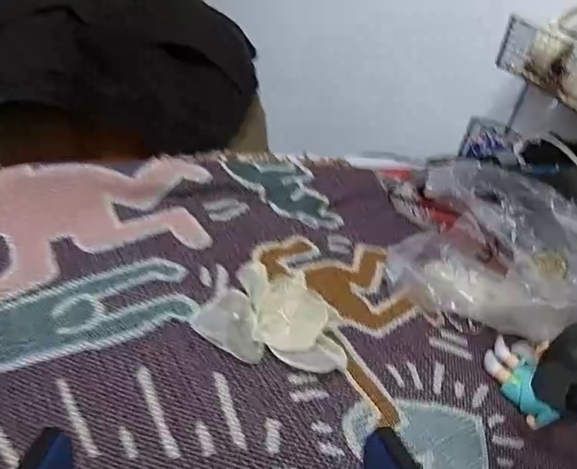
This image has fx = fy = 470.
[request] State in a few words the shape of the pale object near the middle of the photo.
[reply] like a flower with petals
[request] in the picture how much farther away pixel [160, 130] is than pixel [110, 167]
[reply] 20.2 centimeters
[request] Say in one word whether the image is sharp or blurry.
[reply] Blurry
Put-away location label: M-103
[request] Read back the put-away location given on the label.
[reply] M-103
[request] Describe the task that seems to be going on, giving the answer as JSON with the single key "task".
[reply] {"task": "picking up a pale, flower-like object from a patterned cloth"}
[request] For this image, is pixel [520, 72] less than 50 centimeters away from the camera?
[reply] no
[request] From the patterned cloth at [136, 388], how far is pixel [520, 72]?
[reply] 73.1 centimeters
